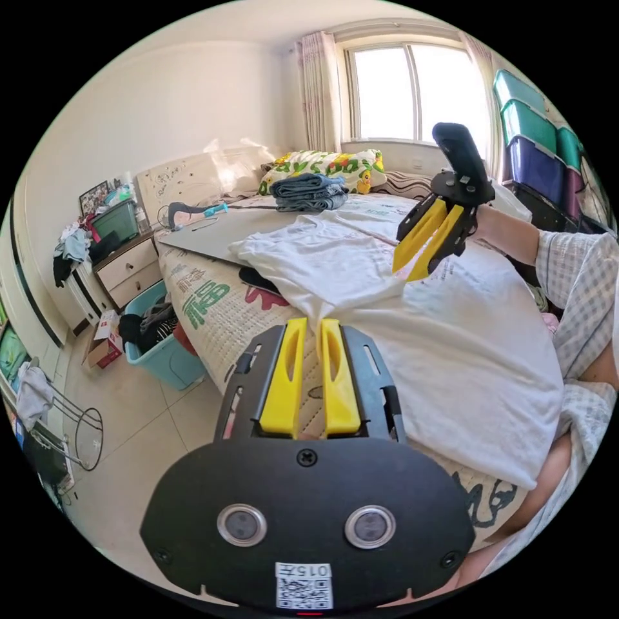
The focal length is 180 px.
Prompt: what depth is the point at 308,263 at
A. 37.1 cm B. 19.9 cm
Response: A. 37.1 cm

Prompt: what depth is the point at 177,349 at
A. 23.2 cm B. 38.7 cm C. 64.7 cm D. 13.9 cm
Response: C. 64.7 cm

Prompt: what depth is the point at 403,458 at
A. 2.1 cm B. 4.3 cm
Response: B. 4.3 cm

Prompt: what depth is the point at 342,219 at
A. 126.5 cm B. 89.2 cm C. 62.9 cm D. 179.4 cm
Response: C. 62.9 cm

